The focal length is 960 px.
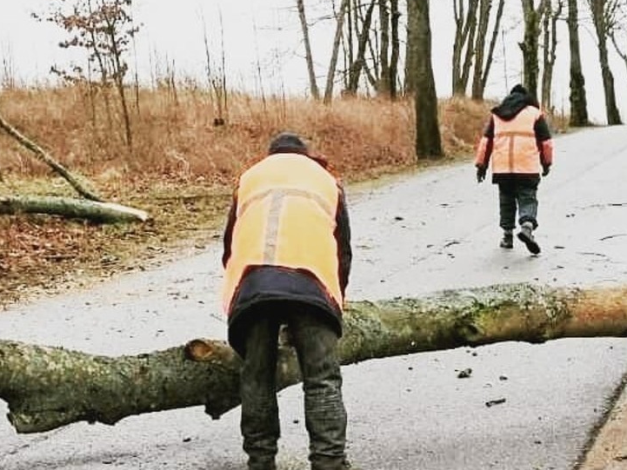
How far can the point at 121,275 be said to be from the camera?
9.61 m

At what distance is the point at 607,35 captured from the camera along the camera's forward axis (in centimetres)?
4210

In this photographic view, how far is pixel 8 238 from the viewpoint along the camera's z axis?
10685 mm

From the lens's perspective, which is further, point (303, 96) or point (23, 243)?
point (303, 96)

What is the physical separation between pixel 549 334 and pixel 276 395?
1.71m

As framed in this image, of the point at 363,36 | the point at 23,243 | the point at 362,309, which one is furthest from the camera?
the point at 363,36

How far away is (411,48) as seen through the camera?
1961cm

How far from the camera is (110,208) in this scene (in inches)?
477

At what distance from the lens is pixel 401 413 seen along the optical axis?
5302 millimetres

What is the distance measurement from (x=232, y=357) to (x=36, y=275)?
5.62 m

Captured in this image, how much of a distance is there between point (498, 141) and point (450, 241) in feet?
4.02

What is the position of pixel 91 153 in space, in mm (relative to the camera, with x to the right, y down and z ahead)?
(-3673, -1355, 16150)

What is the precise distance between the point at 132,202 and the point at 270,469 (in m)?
9.48

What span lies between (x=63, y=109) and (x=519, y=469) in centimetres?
1502

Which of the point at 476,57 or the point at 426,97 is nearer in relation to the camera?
the point at 426,97

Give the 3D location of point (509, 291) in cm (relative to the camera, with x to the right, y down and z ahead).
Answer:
(109, 31, 527)

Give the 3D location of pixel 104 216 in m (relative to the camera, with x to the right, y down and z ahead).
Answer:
(-2.58, -0.22, 12.02)

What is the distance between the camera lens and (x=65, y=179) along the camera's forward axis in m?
13.0

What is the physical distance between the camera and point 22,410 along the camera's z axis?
4.19 meters

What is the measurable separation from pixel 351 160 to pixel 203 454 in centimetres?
1420

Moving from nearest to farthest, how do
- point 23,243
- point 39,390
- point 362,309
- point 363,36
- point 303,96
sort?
point 39,390, point 362,309, point 23,243, point 303,96, point 363,36

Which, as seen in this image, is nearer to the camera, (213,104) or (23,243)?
(23,243)

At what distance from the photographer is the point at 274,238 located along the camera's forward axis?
13.8ft
